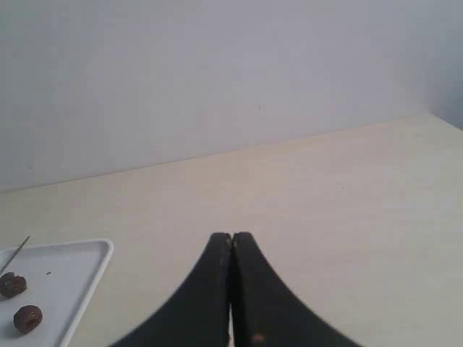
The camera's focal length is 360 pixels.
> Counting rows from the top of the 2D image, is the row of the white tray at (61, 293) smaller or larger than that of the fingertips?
larger
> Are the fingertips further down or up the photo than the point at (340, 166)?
down
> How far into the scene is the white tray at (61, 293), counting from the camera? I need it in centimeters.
roughly 43.2cm
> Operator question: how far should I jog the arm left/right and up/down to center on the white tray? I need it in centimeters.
left: 19.9cm / down: 23.0cm
